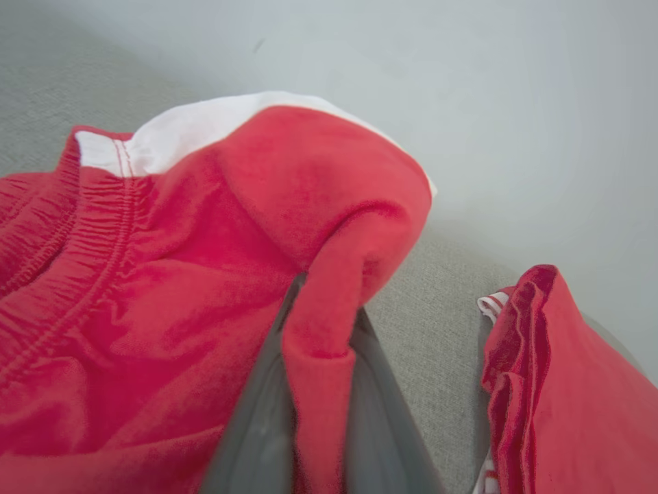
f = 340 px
- measured depth of pixel x=630, y=152: 0.335 meters
- pixel x=650, y=29 to the red cloth at x=169, y=288 dist: 0.414 meters
- line length pixel x=388, y=85 to pixel x=189, y=18: 0.246 meters
- depth order the red cloth at x=169, y=288 vs pixel x=96, y=92 - farther: pixel x=96, y=92
- pixel x=96, y=92 distance from pixel x=482, y=141: 0.359 meters
- measured distance pixel x=83, y=107 to pixel x=630, y=152: 0.477 meters
- pixel x=83, y=107 depth value: 0.222 meters
